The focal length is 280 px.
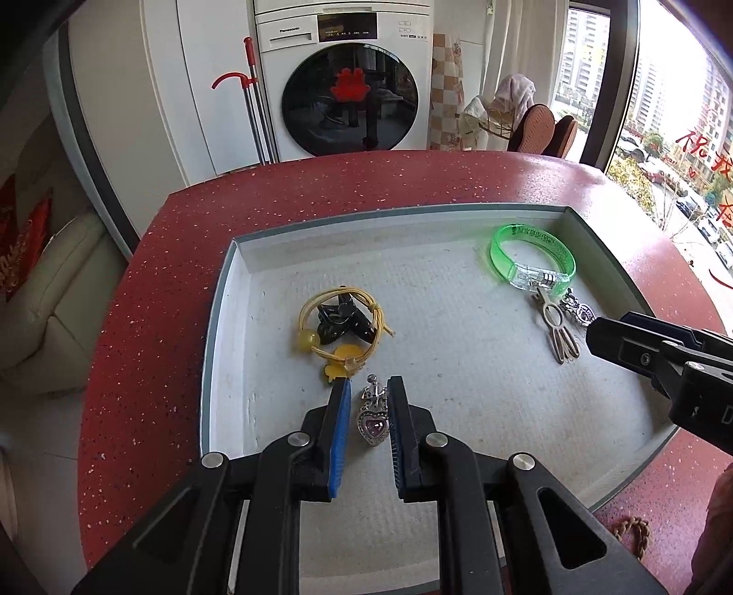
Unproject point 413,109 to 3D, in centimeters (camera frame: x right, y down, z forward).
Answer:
(16.6, -77.5, 86.3)

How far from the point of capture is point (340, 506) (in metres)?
0.112

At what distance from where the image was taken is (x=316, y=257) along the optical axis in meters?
0.201

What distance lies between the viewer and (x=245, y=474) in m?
0.066

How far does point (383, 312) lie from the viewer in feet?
0.574

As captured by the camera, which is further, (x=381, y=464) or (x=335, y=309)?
(x=335, y=309)

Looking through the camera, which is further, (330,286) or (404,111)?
(404,111)

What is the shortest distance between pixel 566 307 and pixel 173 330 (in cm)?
29.3

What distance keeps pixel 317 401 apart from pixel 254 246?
4.53 inches

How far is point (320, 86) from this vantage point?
2.387 ft

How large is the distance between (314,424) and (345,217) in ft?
0.462

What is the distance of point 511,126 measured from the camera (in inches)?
26.40

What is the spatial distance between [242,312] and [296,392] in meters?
0.068

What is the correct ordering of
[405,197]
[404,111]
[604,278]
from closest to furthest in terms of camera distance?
[604,278]
[405,197]
[404,111]

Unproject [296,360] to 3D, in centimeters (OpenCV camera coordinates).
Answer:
(-4.2, 2.7, 15.9)

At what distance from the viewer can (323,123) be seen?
0.851 m

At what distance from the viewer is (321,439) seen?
7.8 centimetres
